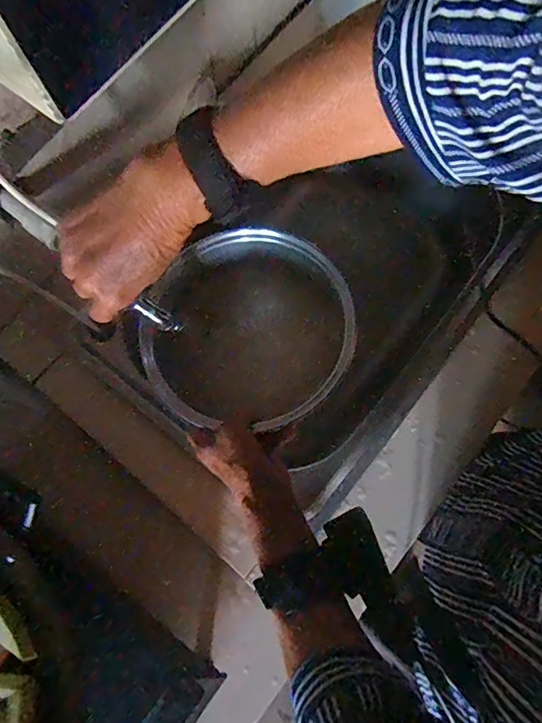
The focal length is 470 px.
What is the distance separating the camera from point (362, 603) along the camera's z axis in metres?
0.34

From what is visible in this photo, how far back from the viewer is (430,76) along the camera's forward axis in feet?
0.64

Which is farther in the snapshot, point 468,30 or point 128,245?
point 128,245

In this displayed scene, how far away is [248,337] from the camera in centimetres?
51.3

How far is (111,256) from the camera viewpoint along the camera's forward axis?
0.31 m

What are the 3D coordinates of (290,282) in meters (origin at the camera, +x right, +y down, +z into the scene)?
(0.021, -0.085, 0.503)

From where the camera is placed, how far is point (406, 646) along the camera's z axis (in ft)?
1.04

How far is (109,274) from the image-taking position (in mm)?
316

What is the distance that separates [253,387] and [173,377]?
0.287ft

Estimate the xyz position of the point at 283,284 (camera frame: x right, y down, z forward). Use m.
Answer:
(0.014, -0.083, 0.505)

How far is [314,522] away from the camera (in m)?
0.49

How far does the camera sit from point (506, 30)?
0.18 m

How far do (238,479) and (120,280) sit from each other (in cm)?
18.3

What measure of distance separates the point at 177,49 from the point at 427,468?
54.1 centimetres

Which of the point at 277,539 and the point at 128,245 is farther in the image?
the point at 277,539

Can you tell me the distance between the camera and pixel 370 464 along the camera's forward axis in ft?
1.69

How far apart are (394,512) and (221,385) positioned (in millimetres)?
231

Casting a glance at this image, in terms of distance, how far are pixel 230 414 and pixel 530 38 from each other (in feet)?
1.30

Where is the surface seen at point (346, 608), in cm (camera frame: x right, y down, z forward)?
(5.5, 17.9, 33.9)

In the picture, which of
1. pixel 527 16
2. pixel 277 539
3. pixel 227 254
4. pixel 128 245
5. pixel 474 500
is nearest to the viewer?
pixel 527 16

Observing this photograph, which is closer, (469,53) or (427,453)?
(469,53)

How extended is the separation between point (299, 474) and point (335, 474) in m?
0.04

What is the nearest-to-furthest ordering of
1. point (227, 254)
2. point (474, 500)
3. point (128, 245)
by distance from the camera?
point (128, 245) < point (474, 500) < point (227, 254)
